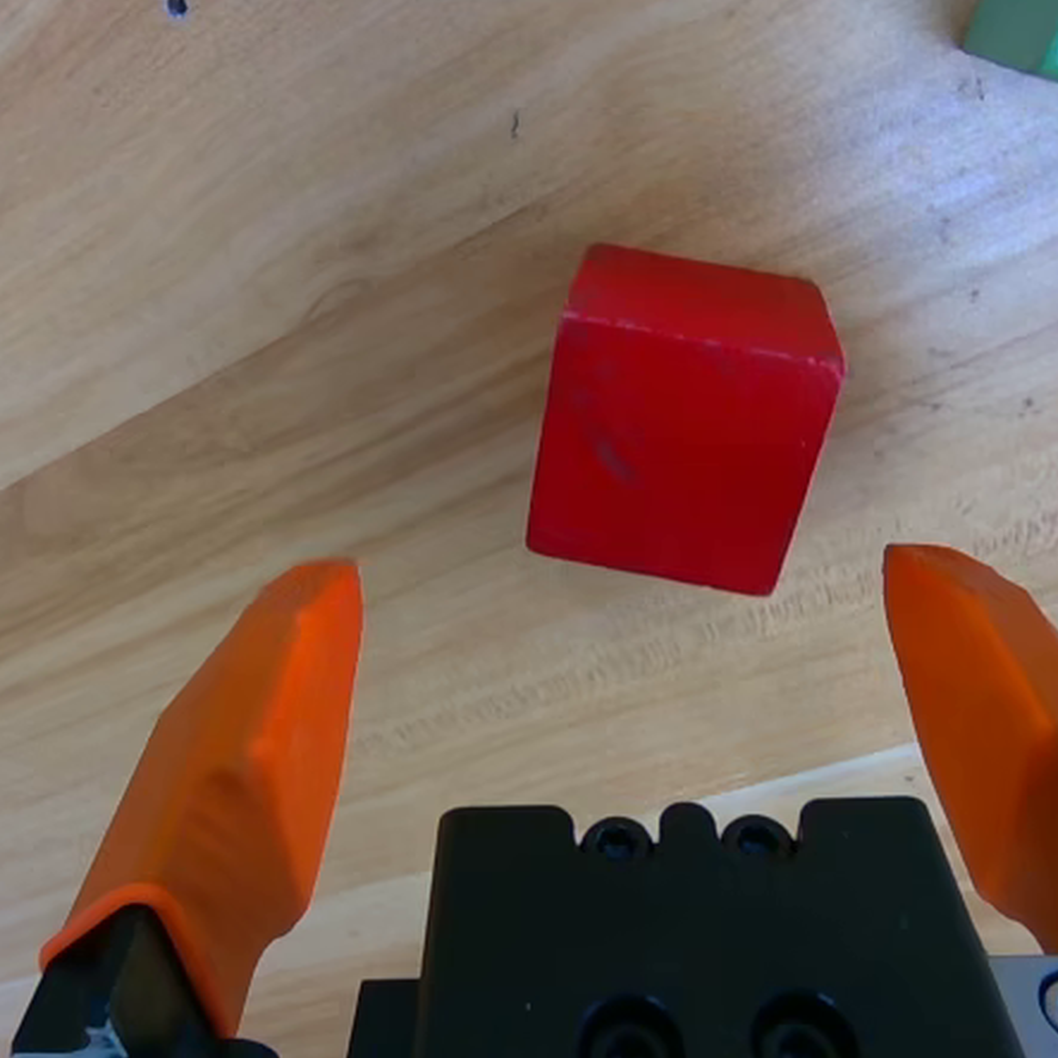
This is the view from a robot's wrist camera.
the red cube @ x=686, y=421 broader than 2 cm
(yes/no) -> yes
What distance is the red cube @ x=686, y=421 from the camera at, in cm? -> 13.3
